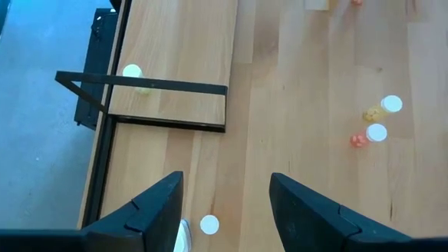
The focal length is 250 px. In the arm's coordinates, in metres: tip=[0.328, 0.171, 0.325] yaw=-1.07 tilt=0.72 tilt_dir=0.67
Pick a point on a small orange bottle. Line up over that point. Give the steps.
Small orange bottle: at (374, 134)
Spot straight below the gripper: (240, 220)
Offset right in the picture ≈ 0.208 m
Offset up in the picture ≈ 0.118 m
Picture right, in the arm's axes = (cos(yaw), sin(yaw)) = (cos(-1.07), sin(-1.07)) = (0.480, -0.877)
Picture up, in the arm's axes = (-sin(yaw), cos(yaw)) = (0.877, 0.480)
Move = offset right × picture right + offset up × picture up = 0.208 × (0.480, -0.877) + 0.118 × (0.877, 0.480) = (0.203, -0.126) m
Target = tip + move = (0.328, 0.171) + (0.203, -0.126) = (0.531, 0.045) m
Distance to move = √(0.203² + (-0.126)²) = 0.239 m
Lined up to begin with (within 0.02 m)? 0.239 ≥ 0.02, so no
